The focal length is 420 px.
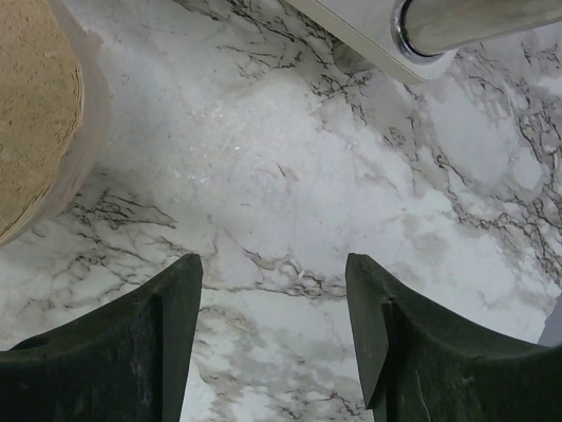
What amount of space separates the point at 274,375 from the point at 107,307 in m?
0.180

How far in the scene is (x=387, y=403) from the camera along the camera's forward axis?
0.092 metres

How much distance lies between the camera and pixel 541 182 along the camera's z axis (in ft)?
0.959

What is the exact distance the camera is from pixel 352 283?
13.6 cm

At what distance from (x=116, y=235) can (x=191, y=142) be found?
6.1 cm

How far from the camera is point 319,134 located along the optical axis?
235 millimetres

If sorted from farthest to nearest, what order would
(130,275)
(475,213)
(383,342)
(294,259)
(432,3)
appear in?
(475,213), (294,259), (130,275), (432,3), (383,342)

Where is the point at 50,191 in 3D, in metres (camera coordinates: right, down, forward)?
(-0.058, -0.005, 0.106)

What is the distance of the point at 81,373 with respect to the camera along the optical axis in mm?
63

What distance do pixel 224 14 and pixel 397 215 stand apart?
15.3 cm

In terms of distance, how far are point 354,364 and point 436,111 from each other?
17.0 centimetres

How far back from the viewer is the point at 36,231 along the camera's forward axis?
202 millimetres

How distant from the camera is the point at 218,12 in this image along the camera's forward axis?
0.681ft

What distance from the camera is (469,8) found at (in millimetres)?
132

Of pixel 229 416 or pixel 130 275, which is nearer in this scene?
pixel 130 275

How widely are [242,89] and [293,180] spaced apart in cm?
5.6

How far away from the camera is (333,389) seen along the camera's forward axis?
0.270 m

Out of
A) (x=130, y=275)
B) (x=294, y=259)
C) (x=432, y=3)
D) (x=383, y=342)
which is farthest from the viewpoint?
(x=294, y=259)

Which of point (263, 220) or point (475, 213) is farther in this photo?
point (475, 213)

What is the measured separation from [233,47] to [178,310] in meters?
0.148

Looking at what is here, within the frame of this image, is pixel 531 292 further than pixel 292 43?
Yes

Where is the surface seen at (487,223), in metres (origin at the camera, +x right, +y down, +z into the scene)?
(0.144, 0.009, 0.284)

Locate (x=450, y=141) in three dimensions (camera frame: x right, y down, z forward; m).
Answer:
(0.109, -0.045, 0.263)
